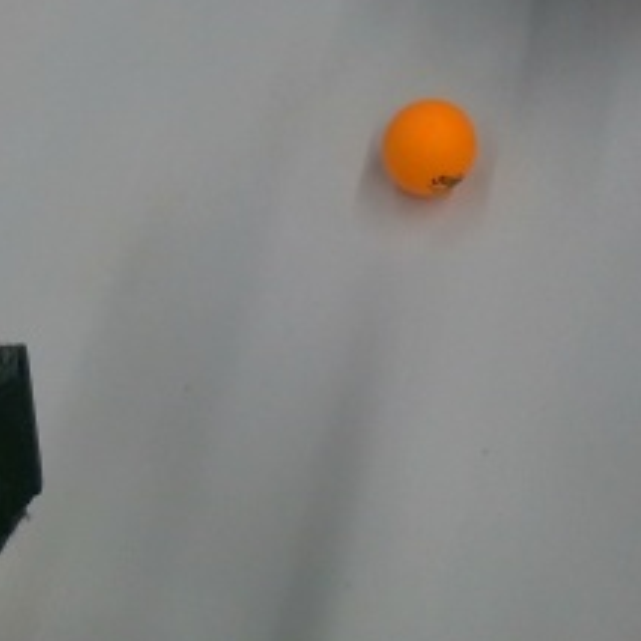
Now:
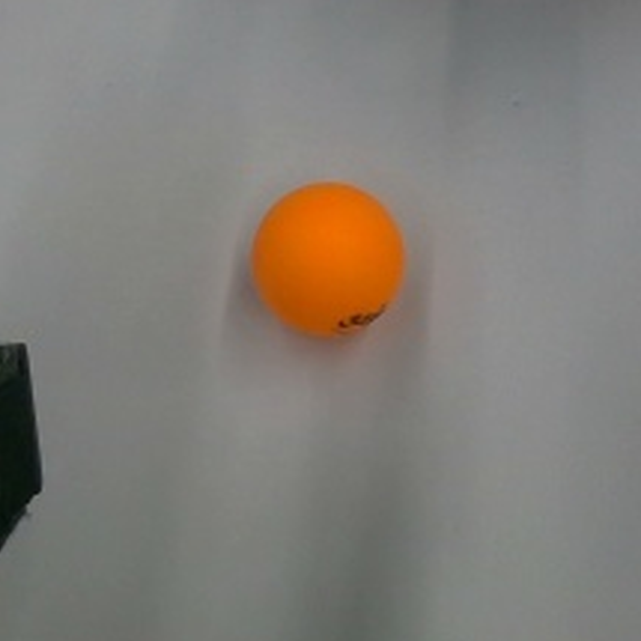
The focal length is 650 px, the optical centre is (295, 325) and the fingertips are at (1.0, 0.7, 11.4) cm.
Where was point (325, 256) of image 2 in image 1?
[429, 136]
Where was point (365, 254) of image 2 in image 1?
[453, 138]
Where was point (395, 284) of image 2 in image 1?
[469, 163]
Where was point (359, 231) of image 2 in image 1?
[451, 124]
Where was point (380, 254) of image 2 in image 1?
[462, 140]
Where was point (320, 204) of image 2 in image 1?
[429, 107]
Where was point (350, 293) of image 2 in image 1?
[441, 161]
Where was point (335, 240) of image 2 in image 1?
[436, 127]
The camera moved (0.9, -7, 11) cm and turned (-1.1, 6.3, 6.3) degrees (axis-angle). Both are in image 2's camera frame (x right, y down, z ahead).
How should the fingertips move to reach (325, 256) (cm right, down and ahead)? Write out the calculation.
Match in image 1: (429, 136)
Lens distortion: small
With the camera's turn undone = (429, 136) rotated by (1.1, -6.3, -6.3) degrees = (335, 116)
Parallax in y = 116 − 256 = -140 px
Pixels from centre = 116 − 325 = -209 px
Depth = (focal length × move down − pixels from centre × move ahead) / parallax = (650 × (-7) − (-209) × 11) / (-140) = (-4550 − (-2299)) / (-140) = -2251 / (-140) = 16.1 cm
Right of the camera = (x − centre x) × depth / focal length = (325 − 295) × 16.1 / 650 = 0.7 cm
Down from the camera = (y − centre y) × depth / focal length = (256 − 325) × 16.1 / 650 = -1.7 cm
Offset = (right, down, depth) − fingertips = (0.7, -1.7, 16.1) − (1.0, 0.7, 11.4) = (-0.3, -2.4, 4.7) cm
If I closed now, would that point be between the fingertips? no
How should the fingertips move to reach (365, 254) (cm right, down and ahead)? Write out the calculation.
Match in image 1: (453, 138)
Lens distortion: small
With the camera's turn undone = (453, 138) rotated by (1.1, -6.3, -6.3) degrees = (358, 116)
Parallax in y = 116 − 254 = -138 px
Pixels from centre = 116 − 325 = -209 px
Depth = (focal length × move down − pixels from centre × move ahead) / parallax = (650 × (-7) − (-209) × 11) / (-138) = (-4550 − (-2299)) / (-138) = -2251 / (-138) = 16.3 cm
Right of the camera = (x − centre x) × depth / focal length = (365 − 295) × 16.3 / 650 = 1.8 cm
Down from the camera = (y − centre y) × depth / focal length = (254 − 325) × 16.3 / 650 = -1.8 cm
Offset = (right, down, depth) − fingertips = (1.8, -1.8, 16.3) − (1.0, 0.7, 11.4) = (0.8, -2.5, 4.9) cm
If I closed now, would that point be between the fingertips? no
